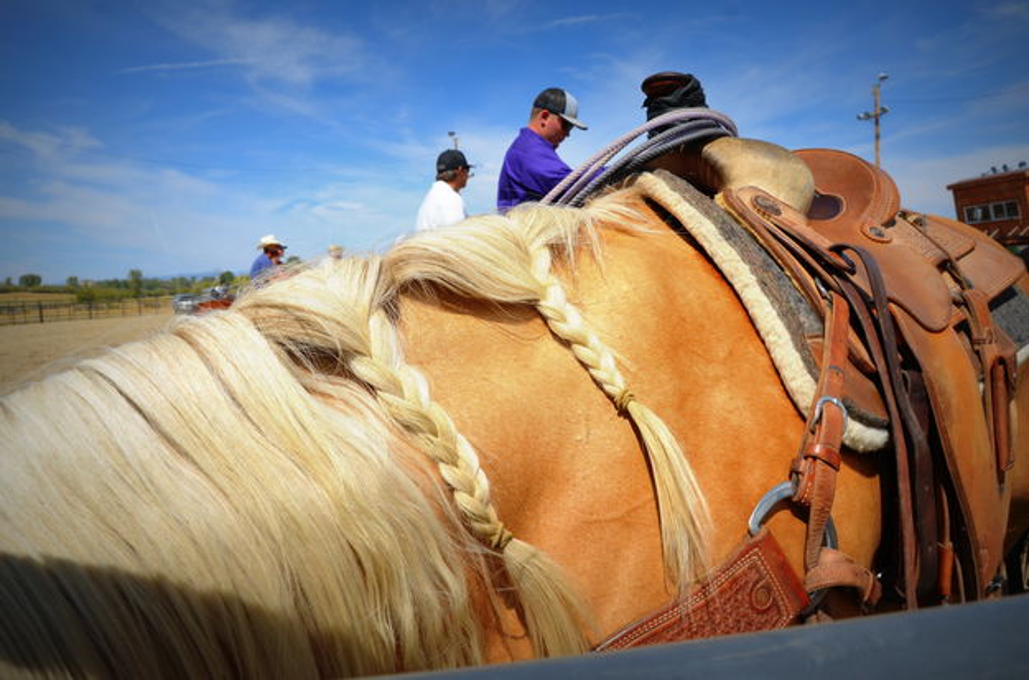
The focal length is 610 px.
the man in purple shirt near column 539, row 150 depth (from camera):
3.17 m
